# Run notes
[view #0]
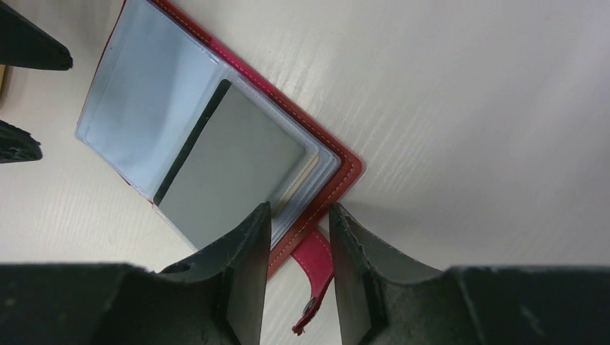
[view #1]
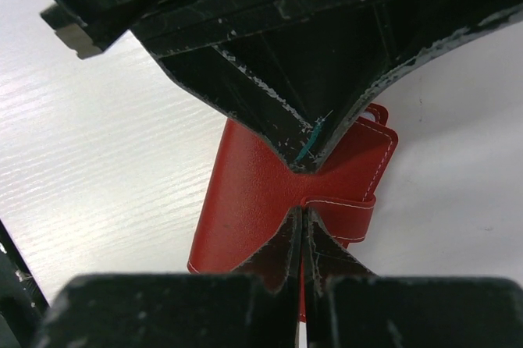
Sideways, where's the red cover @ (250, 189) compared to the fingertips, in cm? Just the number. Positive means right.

-2.4

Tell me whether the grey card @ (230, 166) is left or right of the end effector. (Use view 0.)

left

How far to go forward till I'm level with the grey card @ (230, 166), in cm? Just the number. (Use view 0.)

2.0

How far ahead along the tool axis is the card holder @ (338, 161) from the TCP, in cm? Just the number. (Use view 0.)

1.3

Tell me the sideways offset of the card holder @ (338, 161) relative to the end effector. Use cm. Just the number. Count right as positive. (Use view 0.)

+1.7

